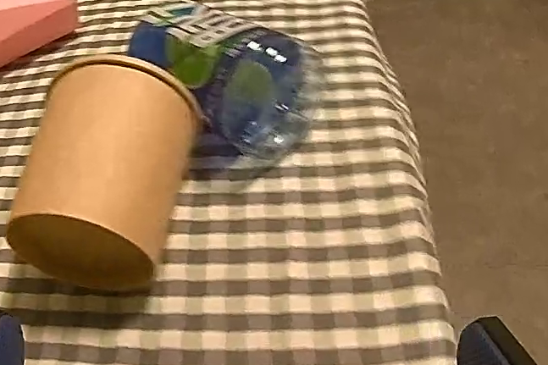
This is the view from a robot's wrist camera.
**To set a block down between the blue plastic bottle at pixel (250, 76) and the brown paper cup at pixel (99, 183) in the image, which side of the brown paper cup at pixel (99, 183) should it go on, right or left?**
right

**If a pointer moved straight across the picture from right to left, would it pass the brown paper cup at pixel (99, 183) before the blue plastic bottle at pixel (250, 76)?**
no

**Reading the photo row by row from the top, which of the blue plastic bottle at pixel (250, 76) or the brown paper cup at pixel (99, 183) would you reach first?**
the blue plastic bottle

